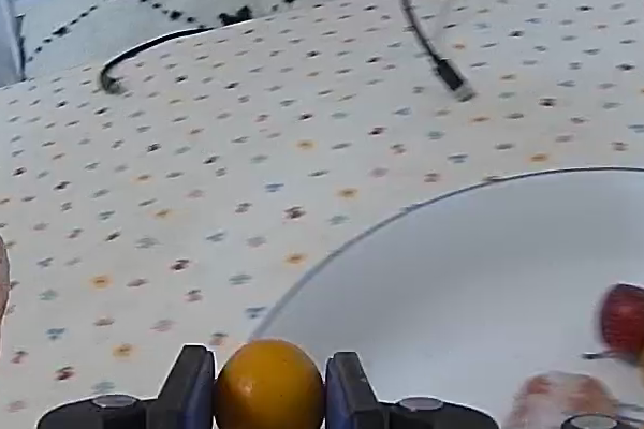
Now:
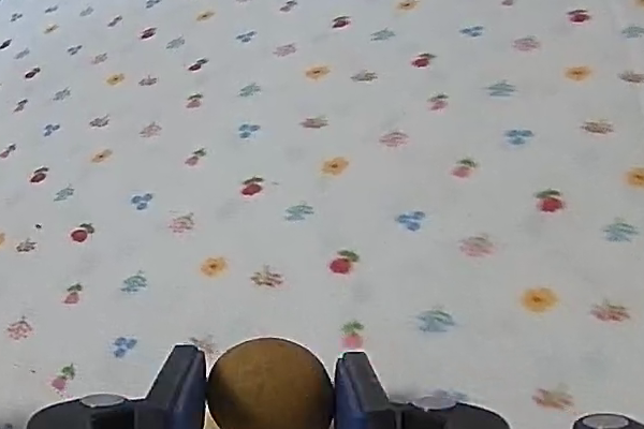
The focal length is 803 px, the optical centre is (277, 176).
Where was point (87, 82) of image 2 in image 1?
out of view
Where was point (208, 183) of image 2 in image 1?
out of view
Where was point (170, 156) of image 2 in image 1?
out of view
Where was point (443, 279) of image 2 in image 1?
out of view
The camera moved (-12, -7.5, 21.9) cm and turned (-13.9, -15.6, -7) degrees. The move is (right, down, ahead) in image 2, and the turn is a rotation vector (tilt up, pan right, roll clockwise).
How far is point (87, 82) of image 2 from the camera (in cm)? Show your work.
Same point in image 1: out of view, so can't triangulate
Depth by eye: about 32.5 cm
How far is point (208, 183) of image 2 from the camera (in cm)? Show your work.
Same point in image 1: out of view, so can't triangulate
Depth by eye: about 25.1 cm
